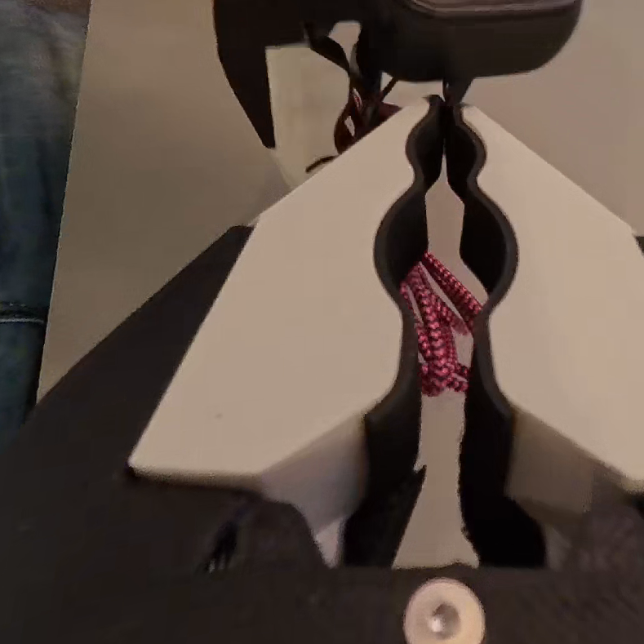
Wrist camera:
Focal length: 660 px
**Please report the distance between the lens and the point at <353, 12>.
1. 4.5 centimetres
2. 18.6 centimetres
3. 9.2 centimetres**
2. 18.6 centimetres

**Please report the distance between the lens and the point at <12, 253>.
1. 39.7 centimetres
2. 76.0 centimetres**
1. 39.7 centimetres

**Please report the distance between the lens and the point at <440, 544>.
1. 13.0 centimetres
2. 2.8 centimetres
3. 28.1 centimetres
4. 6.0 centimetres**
3. 28.1 centimetres

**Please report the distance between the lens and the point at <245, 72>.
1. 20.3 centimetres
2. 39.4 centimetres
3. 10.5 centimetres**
1. 20.3 centimetres

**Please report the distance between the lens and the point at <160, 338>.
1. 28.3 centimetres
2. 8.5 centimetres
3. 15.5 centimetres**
2. 8.5 centimetres

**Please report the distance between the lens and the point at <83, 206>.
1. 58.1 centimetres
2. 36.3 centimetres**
2. 36.3 centimetres

